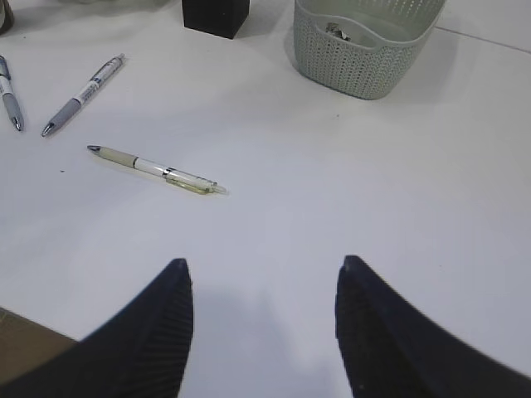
Is the gripper currently to the right of the yellowish pen, so that it must move left? Format: JSON Answer: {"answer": true}
Estimate the distance between the camera and the yellowish pen. Use centimetres. No need to be exact. Format: JSON Answer: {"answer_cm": 40}
